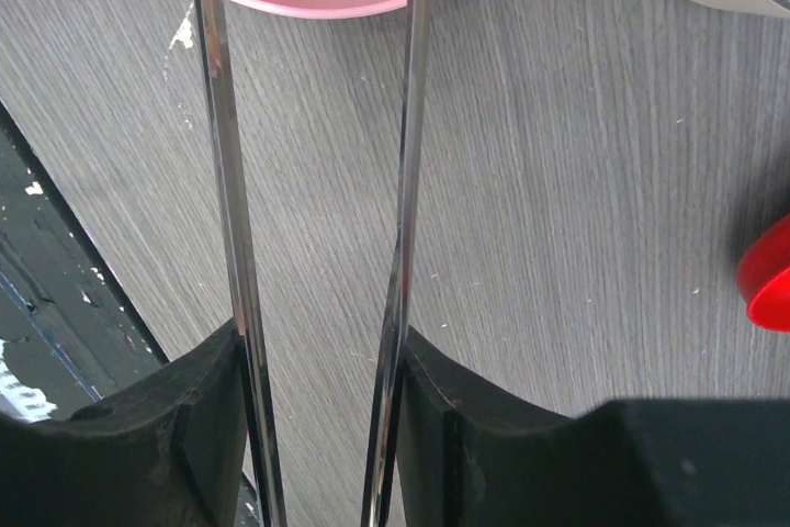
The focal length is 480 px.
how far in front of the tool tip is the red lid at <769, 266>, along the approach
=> 4.3 centimetres
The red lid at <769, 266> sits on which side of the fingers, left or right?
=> Right
